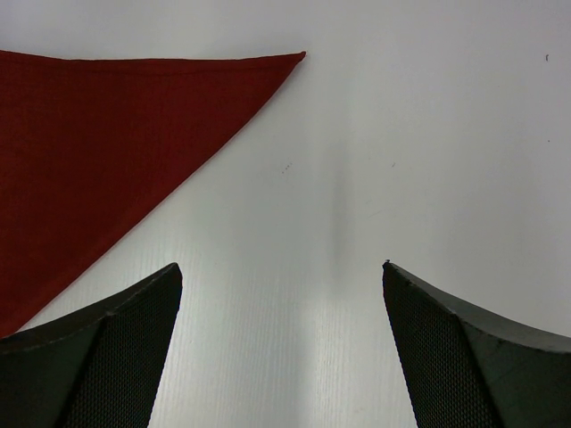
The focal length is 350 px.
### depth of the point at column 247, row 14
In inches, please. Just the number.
14.6

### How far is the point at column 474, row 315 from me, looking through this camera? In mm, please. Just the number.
87

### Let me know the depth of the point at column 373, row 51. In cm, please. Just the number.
36.4

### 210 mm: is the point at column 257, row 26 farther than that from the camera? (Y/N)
Y

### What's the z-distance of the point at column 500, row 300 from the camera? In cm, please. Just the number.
33.6

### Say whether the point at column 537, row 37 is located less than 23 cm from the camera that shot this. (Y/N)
N

